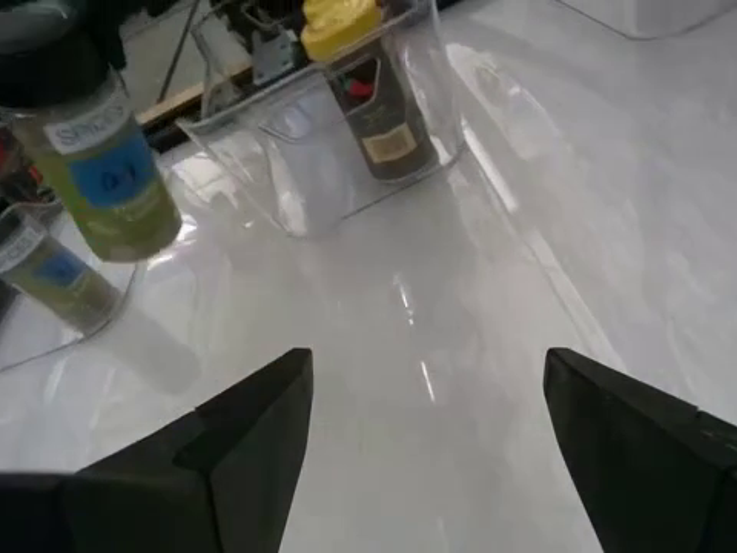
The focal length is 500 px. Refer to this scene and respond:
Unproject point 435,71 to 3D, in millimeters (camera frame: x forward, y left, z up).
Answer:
(309, -42, 128)

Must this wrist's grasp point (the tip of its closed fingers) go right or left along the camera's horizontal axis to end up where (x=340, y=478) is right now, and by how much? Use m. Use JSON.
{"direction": "left", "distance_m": 0.026}

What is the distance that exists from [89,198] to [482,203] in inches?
8.31

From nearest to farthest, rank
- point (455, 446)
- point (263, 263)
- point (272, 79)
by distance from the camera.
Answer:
point (455, 446) → point (263, 263) → point (272, 79)

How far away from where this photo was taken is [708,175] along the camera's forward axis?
0.246m

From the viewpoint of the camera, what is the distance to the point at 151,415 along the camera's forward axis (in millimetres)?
303

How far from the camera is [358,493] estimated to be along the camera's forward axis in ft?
0.695

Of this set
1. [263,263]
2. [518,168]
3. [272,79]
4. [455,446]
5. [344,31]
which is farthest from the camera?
[272,79]

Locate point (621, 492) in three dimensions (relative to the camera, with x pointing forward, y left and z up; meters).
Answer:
(0.076, -0.040, -0.034)

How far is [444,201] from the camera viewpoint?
0.322 meters

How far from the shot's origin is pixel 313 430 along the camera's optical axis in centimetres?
24.5

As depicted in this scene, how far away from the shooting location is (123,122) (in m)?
0.212

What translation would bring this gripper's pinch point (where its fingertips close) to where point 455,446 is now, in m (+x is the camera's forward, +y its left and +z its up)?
(0.099, -0.023, -0.052)

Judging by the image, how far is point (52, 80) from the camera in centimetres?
18.3

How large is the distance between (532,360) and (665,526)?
157 mm

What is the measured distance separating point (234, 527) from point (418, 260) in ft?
0.786

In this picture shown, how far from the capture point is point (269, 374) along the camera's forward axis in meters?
0.091

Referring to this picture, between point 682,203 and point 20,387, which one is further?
point 20,387

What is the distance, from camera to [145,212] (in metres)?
0.235

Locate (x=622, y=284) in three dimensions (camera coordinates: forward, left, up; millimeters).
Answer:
(226, -118, -4)

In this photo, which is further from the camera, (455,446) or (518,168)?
(518,168)

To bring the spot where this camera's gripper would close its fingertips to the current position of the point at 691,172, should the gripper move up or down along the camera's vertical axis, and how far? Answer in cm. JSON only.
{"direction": "up", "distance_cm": 7.4}

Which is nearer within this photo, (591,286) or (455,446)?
(455,446)

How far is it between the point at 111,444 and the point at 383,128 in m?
0.257

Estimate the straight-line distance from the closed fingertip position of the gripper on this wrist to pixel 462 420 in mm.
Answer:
117

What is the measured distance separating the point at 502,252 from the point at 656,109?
0.136m
